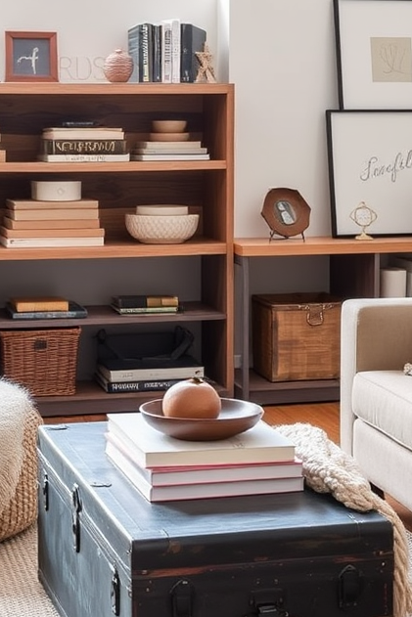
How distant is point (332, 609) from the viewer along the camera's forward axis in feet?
8.12

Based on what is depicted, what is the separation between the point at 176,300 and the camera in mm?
5274

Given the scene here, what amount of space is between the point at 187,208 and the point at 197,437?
2.77 meters

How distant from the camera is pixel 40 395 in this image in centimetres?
514

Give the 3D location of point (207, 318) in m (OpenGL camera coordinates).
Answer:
(0.01, -0.04, -5.25)

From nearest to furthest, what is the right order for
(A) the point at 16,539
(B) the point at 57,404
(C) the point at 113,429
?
(C) the point at 113,429 → (A) the point at 16,539 → (B) the point at 57,404

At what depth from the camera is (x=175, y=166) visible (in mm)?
5199

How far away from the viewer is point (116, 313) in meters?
5.33

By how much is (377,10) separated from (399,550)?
3.48 meters

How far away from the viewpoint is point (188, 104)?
5588 millimetres

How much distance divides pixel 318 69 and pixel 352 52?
0.16 meters

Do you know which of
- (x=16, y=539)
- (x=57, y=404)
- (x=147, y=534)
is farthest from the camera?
(x=57, y=404)

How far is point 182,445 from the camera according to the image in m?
2.65

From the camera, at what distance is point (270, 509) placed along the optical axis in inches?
101

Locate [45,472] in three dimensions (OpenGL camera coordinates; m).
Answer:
(-0.37, -0.37, -3.20)

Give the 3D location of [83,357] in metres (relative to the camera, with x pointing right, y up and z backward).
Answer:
(-0.49, -0.19, -5.57)

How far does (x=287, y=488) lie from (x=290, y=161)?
121 inches

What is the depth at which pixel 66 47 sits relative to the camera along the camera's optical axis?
540 centimetres

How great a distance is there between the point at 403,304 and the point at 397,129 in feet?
6.16

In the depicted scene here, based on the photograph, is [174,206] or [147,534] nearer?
[147,534]

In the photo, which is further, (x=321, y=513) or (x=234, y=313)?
(x=234, y=313)

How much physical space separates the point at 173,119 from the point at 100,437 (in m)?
2.65

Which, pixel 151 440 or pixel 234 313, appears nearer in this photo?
pixel 151 440
